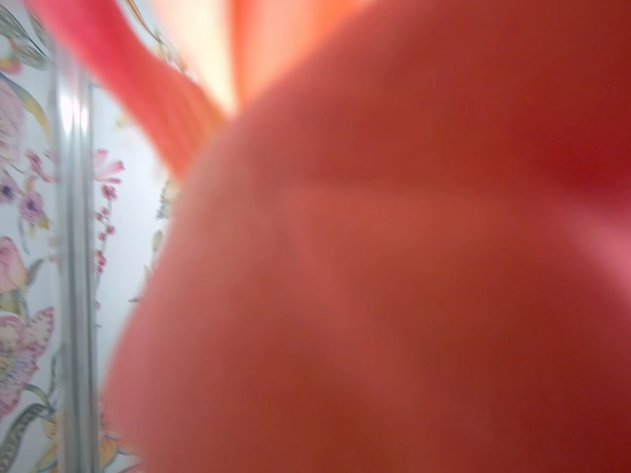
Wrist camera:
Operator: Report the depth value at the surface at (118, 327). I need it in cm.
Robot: The camera is 49.4 centimetres from the surface at (118, 327).
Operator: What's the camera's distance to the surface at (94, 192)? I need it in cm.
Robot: Close to 47.0 centimetres.
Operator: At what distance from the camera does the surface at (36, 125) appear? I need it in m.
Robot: Looks like 0.388 metres.
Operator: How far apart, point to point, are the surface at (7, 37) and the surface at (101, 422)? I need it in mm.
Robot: 589 millimetres
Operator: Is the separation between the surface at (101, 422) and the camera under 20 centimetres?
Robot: No
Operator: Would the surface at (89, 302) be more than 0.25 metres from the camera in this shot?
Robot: Yes
